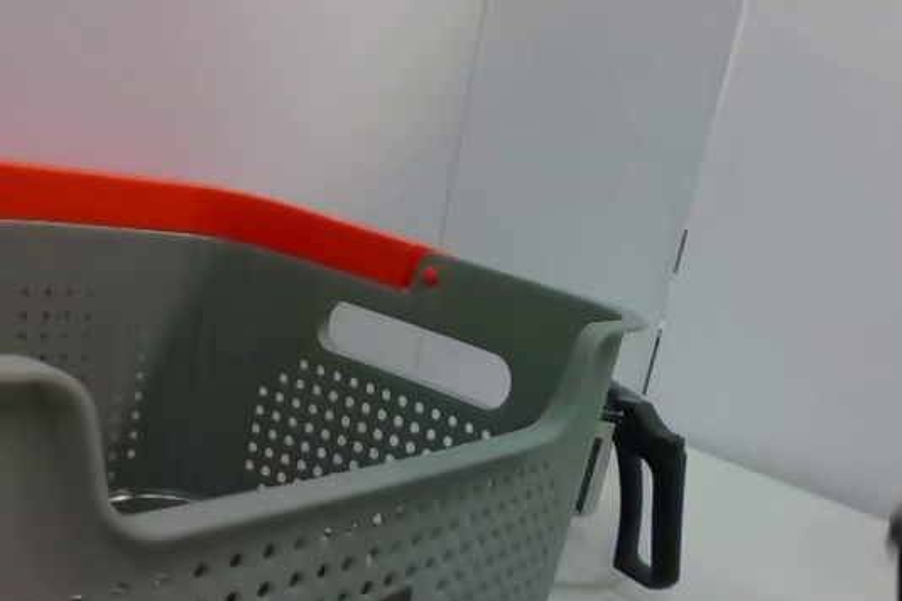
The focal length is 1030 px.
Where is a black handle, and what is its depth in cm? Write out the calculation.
Pixel: (639, 438)
Endpoints: (646, 403), (652, 588)
Size in the image = √((652 - 646)² + (588 - 403)²) = 185 px
Real size ≈ 11.0 cm
Depth = focal length × real size / size in the image = 1030 × 11.0 / 185 = 61.2 cm
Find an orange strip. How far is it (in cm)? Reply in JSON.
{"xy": [36, 193], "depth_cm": 44.0}
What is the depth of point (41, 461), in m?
0.189
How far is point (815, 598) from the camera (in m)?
0.704
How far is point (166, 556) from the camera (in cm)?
22.3
